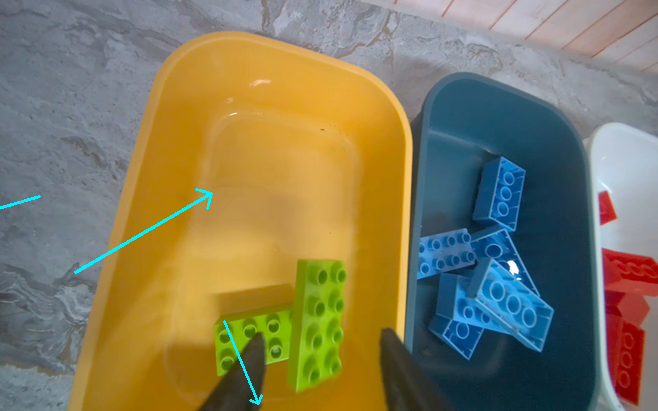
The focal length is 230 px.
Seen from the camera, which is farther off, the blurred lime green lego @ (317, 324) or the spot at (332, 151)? Looks like the spot at (332, 151).
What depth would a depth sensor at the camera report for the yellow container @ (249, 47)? 5.8 inches from the camera.
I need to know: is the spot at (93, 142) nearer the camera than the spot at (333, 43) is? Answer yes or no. Yes
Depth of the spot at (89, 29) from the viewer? Maybe 7.4 inches.
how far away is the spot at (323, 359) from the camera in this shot Maybe 5.7 inches.
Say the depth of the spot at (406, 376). Estimated at 2.7 inches.
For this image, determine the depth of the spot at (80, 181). It's 6.7 inches away.
